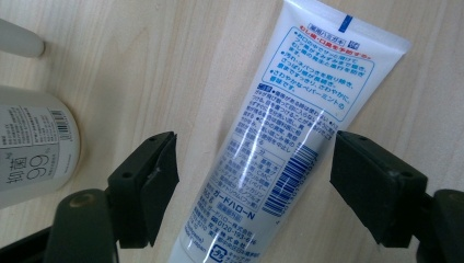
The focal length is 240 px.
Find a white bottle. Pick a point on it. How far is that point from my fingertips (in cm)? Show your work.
Where the fingertips would meet: at (253, 145), depth ≈ 11.2 cm
White bottle: at (32, 148), depth ≈ 12.3 cm
Forward = object depth - fingertip depth = 12.3 - 11.2 = 1.1 cm
Right of the fingertips ≈ -11.4 cm
Down from the fingertips ≈ 0.2 cm
Straight-line distance = sqrt(forward^2 + right^2 + down^2) = sqrt(1.1^2 + (-11.4)^2 + 0.2^2) = 11.5 cm
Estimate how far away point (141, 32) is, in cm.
14.7
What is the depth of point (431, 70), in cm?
11.6
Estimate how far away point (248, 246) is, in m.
0.099
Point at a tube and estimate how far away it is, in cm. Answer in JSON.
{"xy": [278, 143], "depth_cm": 10.1}
